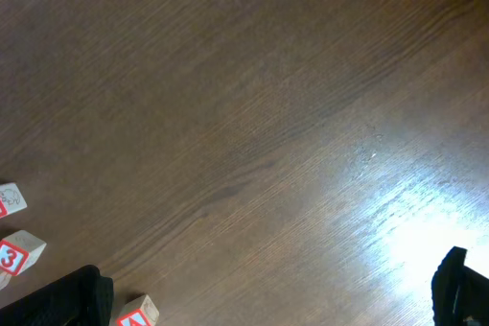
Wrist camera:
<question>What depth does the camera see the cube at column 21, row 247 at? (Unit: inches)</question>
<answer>12.3 in</answer>
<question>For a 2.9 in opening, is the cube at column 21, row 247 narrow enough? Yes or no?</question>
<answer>yes</answer>
